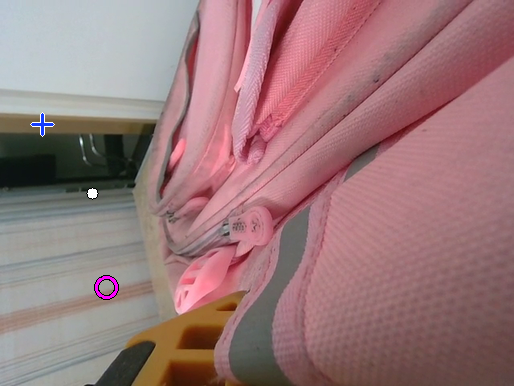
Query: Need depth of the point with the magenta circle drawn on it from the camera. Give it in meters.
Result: ~0.742m.
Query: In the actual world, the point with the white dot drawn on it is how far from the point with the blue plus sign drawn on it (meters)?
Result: ~0.251m.
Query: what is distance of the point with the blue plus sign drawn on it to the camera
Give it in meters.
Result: ~0.600m.
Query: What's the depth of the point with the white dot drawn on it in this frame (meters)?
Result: ~0.812m.
